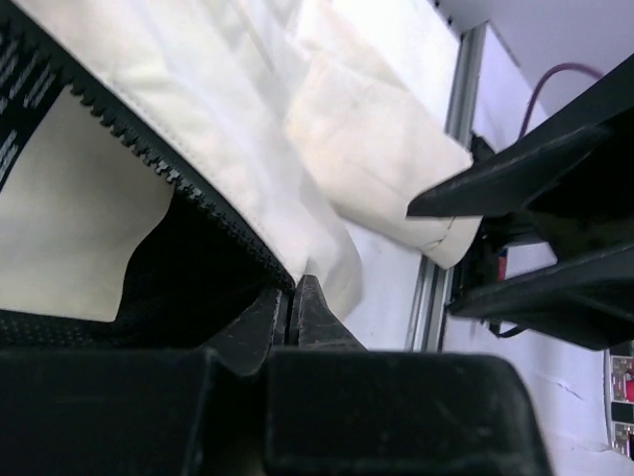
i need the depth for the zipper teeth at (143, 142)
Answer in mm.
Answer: It's about 104 mm away.
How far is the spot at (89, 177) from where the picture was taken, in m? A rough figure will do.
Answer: Estimated at 0.19 m.
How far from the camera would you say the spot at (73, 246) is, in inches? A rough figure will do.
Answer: Approximately 7 in.
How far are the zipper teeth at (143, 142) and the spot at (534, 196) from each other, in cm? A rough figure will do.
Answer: roughly 17 cm
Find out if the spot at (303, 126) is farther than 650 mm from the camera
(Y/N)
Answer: N.
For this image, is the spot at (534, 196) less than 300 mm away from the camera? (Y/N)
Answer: Y.
